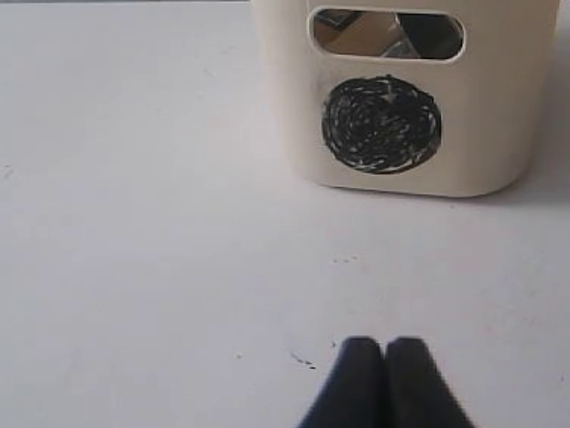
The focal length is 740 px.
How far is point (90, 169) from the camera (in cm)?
47.5
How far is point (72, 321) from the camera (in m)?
0.361
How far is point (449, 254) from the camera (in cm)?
39.9
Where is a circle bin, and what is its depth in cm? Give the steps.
Position in the image: (378, 123)
Edge pixels: (258, 29), (554, 29)
Apparent span = 554 - 258 = 296 px
Real span: about 15.4 cm
Distance from the camera = focal length * real span / apparent span = 740 * 15.4 / 296 = 38.5 cm
